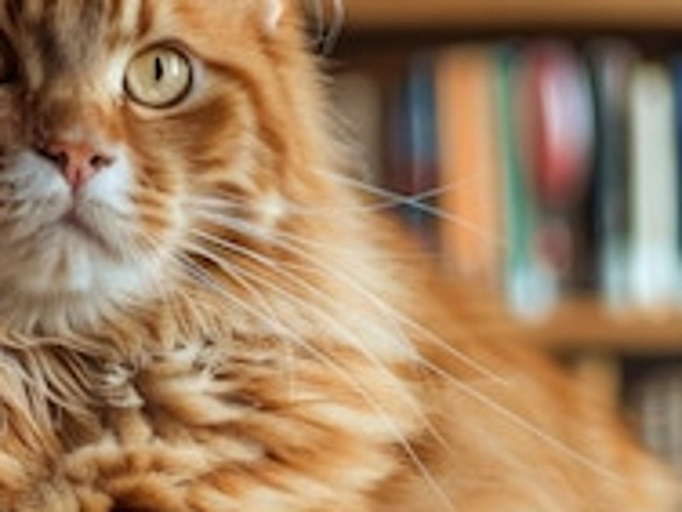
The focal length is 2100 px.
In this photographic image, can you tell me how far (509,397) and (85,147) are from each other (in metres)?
0.41

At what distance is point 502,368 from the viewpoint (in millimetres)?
1389

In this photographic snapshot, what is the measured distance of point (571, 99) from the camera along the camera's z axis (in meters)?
2.45

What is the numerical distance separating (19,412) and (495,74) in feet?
4.72

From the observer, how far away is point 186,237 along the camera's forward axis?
1133mm

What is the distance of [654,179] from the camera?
8.06ft

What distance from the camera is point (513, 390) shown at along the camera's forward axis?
1.38 metres

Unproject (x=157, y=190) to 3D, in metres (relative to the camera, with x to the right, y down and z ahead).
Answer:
(-0.10, -0.03, 1.12)

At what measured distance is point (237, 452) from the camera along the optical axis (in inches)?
43.5

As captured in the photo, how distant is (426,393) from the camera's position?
1.27m

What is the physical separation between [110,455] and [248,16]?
0.31m

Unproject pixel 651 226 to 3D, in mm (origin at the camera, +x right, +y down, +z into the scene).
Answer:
(349, -34, 2458)

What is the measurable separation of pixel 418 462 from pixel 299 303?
0.12m

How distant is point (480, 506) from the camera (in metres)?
1.26

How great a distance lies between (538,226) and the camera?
2.45 m

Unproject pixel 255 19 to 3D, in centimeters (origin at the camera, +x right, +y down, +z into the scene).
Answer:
(-5, -14, 125)

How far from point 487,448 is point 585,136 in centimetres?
119

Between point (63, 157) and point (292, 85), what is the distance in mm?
225
